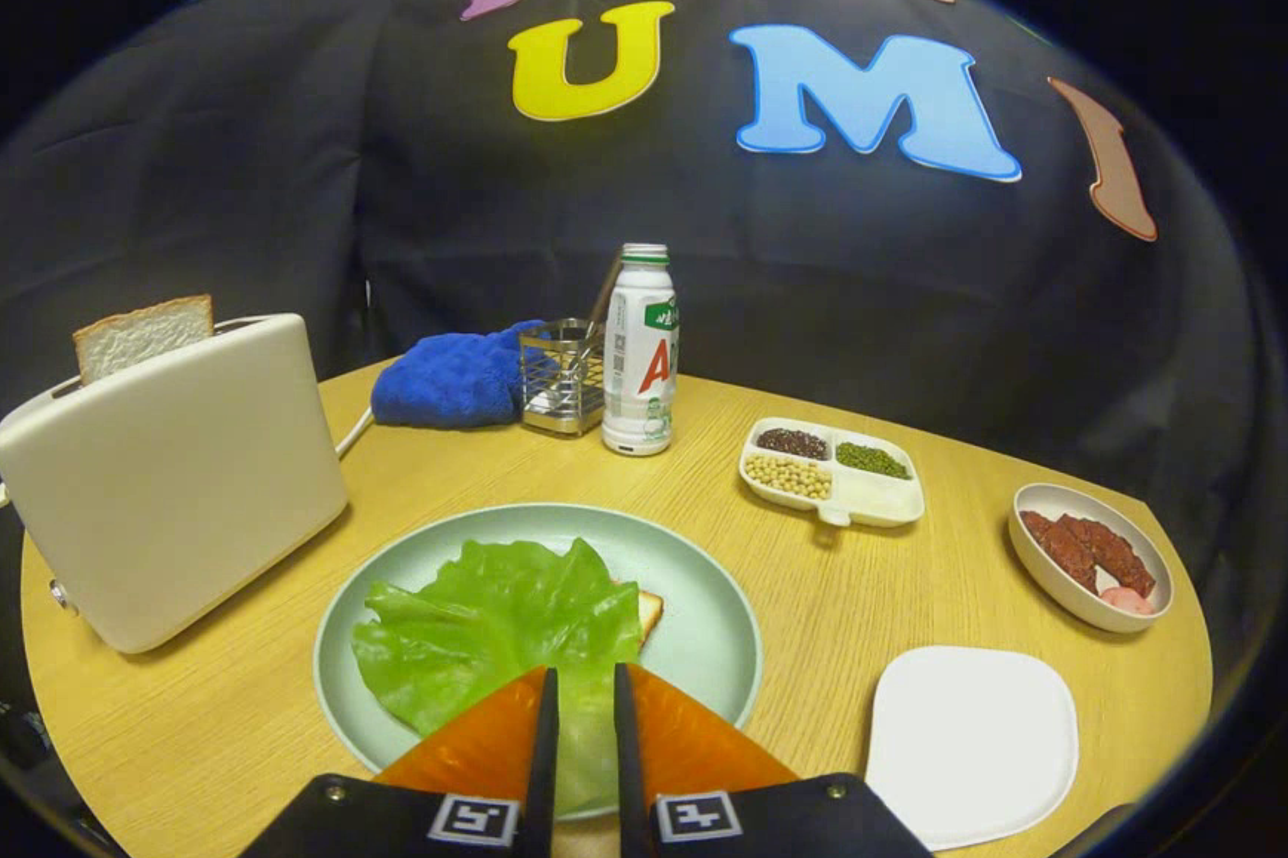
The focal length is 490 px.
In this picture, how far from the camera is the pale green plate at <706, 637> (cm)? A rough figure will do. Approximately 22 centimetres.
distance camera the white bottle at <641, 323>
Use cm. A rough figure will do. Somewhere near 37 centimetres.
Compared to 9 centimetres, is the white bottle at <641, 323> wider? no
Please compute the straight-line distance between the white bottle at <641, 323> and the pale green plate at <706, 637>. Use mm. Roughly 280 millimetres in a straight line.
